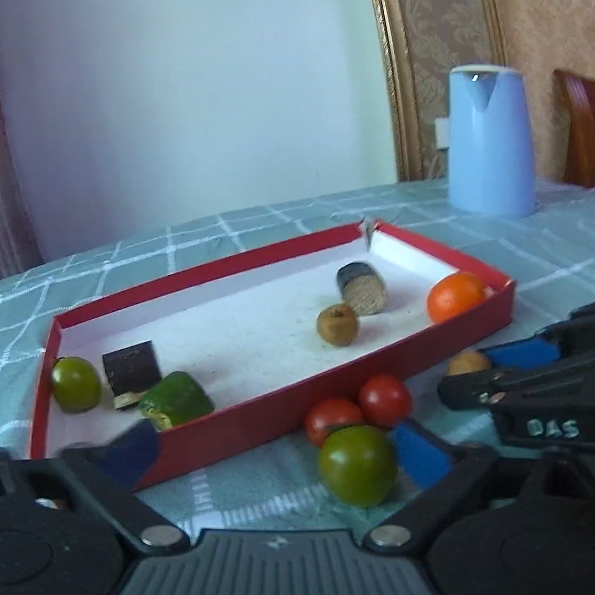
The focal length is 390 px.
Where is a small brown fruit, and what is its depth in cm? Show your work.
Pixel: (335, 322)
Opposite edges: (324, 310), (352, 340)
Size in pixels = √((352 - 324)² + (340 - 310)²) = 41 px
Physical size ≈ 2.7 cm
Depth = focal length × physical size / size in pixels = 390 × 2.7 / 41 = 25.7 cm
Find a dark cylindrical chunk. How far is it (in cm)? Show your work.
Pixel: (361, 289)
Opposite edges: (353, 262), (371, 314)
Size in pixels = √((371 - 353)² + (314 - 262)²) = 55 px
Physical size ≈ 4.2 cm
Depth = focal length × physical size / size in pixels = 390 × 4.2 / 55 = 29.8 cm
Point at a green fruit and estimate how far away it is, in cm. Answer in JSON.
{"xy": [356, 461], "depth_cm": 14.4}
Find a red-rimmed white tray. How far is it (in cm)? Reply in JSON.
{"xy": [236, 320], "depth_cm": 31.0}
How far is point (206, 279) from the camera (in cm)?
34.2
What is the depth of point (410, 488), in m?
0.154
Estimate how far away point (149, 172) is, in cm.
110.3
